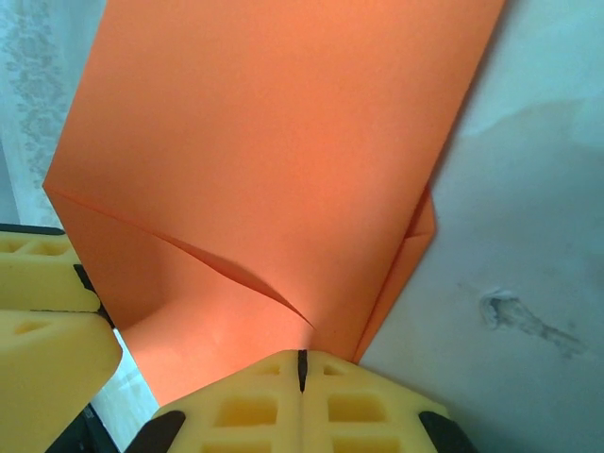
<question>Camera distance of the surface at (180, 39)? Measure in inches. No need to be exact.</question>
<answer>3 in</answer>
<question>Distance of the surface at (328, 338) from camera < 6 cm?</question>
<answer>no</answer>
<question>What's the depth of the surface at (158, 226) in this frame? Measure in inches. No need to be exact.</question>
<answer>4 in</answer>
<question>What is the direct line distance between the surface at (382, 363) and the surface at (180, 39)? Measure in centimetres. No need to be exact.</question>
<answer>8 cm</answer>
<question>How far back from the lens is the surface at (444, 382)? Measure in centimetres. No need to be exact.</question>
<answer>7 cm</answer>
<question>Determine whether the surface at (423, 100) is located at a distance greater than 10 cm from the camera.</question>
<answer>no</answer>
